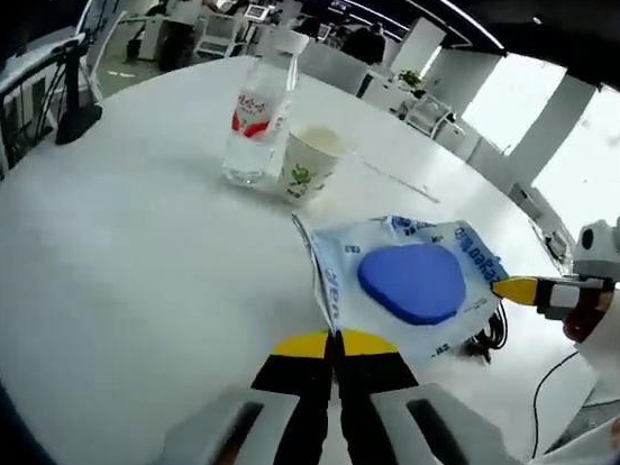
How long would a straight line from the pouch at pixel (x=409, y=286) to the spot at pixel (x=458, y=174) be (inches)? Digits only.
29.8

What's the range from the camera to the pouch at pixel (x=409, y=286) (inches)? Digits only.
6.0

Distance from the spot at pixel (x=151, y=320) to the spot at pixel (x=473, y=316) (inches)? Digits only.
10.1

Report the depth value at the spot at pixel (x=491, y=237). (Unit: inches) Digits only.
18.7

Is the spot at pixel (x=465, y=389) nearer the camera than the spot at pixel (x=458, y=174) is? Return a boolean.
true

